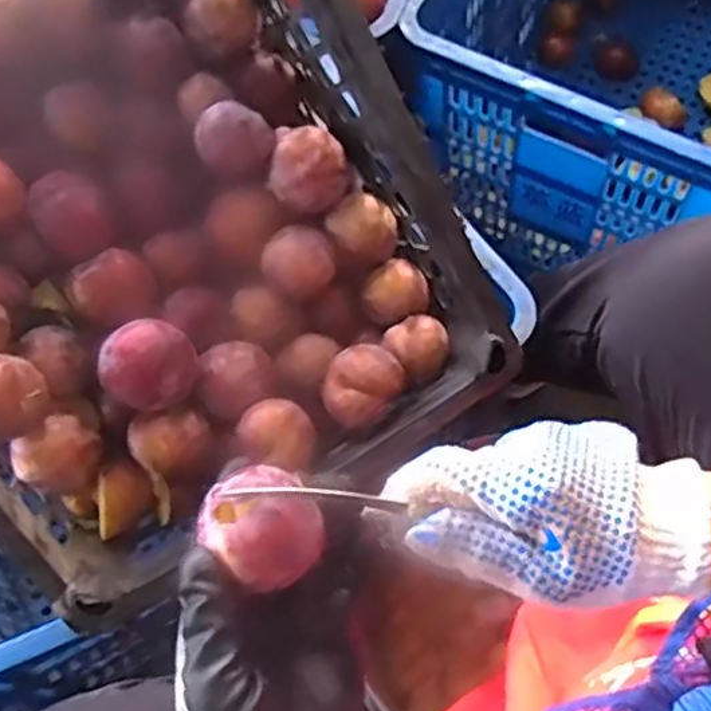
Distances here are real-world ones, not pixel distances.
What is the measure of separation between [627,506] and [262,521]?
0.152 metres

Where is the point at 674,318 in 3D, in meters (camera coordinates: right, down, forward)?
(0.202, -0.023, 0.495)

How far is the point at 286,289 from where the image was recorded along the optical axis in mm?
584

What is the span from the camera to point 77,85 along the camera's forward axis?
59.4 centimetres

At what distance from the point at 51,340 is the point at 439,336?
266 mm

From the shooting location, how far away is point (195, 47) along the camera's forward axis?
0.605 m

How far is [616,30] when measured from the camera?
110.8 cm

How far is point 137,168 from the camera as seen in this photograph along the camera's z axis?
24.56 inches

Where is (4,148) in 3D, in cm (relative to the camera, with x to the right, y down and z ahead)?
(-22.8, -13.4, 58.6)

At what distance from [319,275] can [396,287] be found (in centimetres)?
6.4

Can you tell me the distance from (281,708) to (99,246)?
38.6 centimetres

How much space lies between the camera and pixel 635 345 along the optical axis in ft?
1.698

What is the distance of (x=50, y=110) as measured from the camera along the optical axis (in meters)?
0.593

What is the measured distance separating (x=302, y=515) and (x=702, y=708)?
0.584 ft

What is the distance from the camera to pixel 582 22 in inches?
43.05

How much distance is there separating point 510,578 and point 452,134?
2.044ft

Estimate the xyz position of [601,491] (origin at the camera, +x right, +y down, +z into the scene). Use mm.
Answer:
(103, 57, 322)

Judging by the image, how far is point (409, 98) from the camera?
84.5cm
